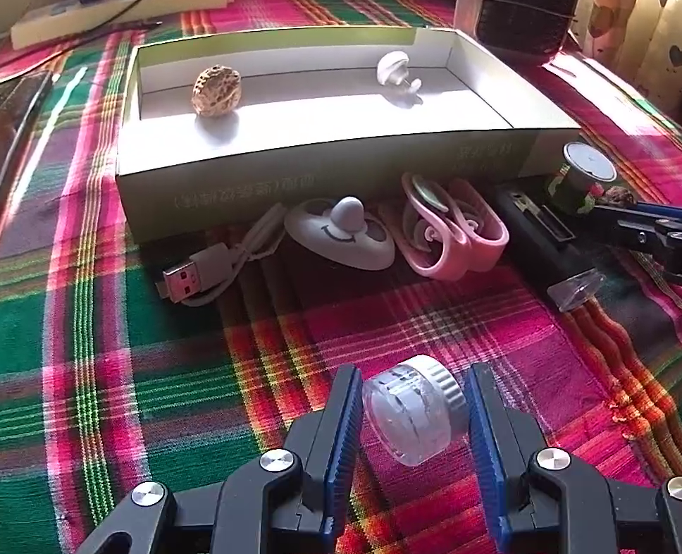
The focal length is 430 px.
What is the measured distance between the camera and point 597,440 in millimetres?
133

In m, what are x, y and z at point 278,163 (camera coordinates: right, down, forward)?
(-0.026, -0.045, 0.169)

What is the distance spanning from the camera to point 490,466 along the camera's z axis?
0.078 metres

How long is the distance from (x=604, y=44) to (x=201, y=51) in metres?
0.522

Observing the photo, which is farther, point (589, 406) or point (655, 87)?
point (655, 87)

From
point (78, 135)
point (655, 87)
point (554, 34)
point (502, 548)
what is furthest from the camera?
point (655, 87)

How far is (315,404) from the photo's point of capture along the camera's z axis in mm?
139

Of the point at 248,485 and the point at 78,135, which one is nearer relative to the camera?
the point at 248,485

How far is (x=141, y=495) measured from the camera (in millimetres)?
71

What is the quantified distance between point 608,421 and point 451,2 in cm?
57.5

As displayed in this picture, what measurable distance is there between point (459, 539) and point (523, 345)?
8.1 centimetres

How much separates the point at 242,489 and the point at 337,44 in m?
0.288

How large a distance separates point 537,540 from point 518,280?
5.39 inches

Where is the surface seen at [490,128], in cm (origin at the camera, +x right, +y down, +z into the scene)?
(7.1, -7.2, 19.2)

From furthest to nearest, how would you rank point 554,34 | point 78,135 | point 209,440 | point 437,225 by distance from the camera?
point 554,34 → point 78,135 → point 437,225 → point 209,440

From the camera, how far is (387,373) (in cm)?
11.3

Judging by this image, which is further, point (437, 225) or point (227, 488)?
point (437, 225)

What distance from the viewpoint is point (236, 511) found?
0.067 metres

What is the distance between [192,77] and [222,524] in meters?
0.273

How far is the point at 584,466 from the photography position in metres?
0.068

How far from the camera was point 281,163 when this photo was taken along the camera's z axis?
170 millimetres

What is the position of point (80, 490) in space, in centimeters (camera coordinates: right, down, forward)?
(-8.7, 6.7, 11.0)

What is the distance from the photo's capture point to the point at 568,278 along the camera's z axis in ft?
0.524
